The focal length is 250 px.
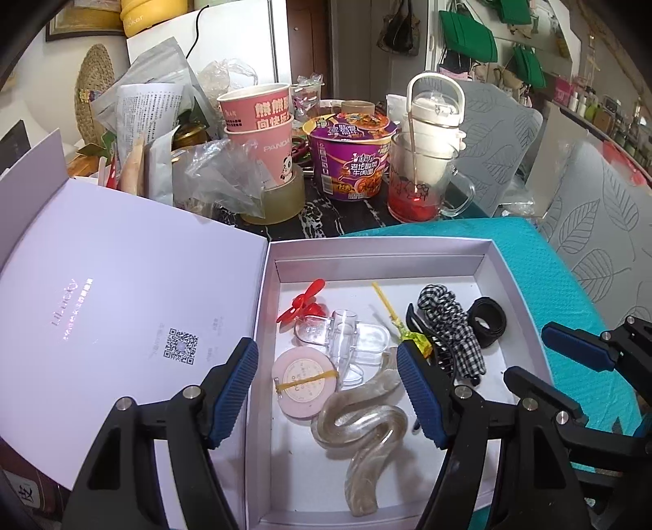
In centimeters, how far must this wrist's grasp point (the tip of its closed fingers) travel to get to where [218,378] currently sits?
6.2

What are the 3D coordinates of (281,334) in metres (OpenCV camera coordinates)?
(-0.038, 0.052, 0.217)

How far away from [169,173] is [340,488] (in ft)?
1.013

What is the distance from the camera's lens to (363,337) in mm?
203

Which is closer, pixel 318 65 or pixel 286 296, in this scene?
pixel 286 296

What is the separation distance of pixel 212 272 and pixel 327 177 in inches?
9.27

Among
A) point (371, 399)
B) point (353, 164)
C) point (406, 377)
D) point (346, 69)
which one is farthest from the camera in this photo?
point (346, 69)

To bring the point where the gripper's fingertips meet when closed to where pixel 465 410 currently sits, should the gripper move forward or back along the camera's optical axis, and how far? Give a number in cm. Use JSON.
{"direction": "back", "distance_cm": 7.0}

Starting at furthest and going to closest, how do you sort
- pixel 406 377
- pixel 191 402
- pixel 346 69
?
pixel 346 69 → pixel 406 377 → pixel 191 402

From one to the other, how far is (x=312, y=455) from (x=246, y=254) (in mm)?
164

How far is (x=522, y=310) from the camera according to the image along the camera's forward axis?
0.545 ft

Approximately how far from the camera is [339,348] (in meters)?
0.192

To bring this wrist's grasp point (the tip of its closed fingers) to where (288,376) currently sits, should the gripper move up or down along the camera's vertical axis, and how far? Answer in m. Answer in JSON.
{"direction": "down", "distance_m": 0.042}

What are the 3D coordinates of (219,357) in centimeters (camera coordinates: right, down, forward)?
(-6.3, 4.9, 13.5)

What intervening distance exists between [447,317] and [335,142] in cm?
24.0

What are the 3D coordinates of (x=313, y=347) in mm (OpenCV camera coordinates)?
(-9, 56, 190)

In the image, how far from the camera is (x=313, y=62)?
2543 millimetres

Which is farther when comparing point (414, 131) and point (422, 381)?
point (414, 131)

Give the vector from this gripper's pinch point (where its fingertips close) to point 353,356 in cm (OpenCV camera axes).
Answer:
(2.4, 3.2, 7.1)

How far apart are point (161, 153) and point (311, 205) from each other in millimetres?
222

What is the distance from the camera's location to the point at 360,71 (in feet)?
7.228

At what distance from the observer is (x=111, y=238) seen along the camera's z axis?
13.2 centimetres

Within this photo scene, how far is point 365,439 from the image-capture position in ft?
0.436

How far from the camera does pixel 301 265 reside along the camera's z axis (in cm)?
23.3

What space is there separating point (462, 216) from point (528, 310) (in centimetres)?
22.2

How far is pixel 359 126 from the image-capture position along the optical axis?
12.14 inches

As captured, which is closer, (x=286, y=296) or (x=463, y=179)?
(x=286, y=296)
